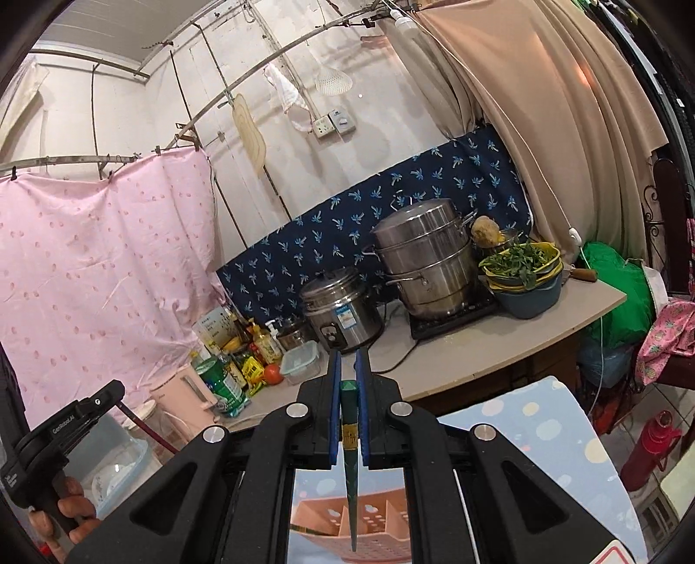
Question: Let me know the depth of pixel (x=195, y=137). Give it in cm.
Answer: approx. 109.1 centimetres

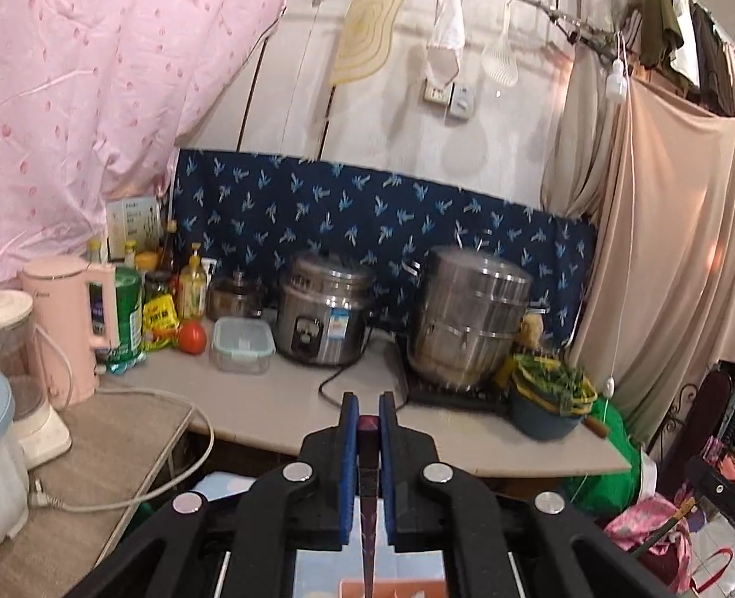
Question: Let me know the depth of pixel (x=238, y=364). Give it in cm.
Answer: approx. 77.9 centimetres

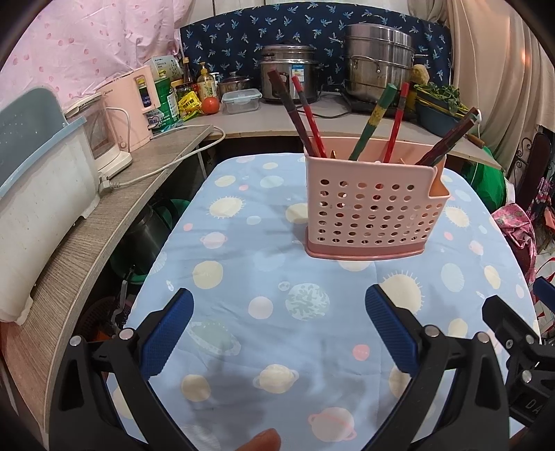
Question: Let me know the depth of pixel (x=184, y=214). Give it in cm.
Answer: approx. 38.1 centimetres

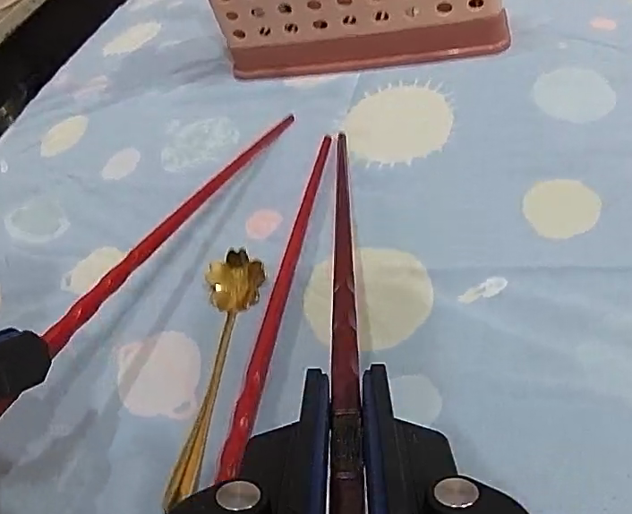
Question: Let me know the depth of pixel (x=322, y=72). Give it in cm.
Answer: approx. 33.6 centimetres

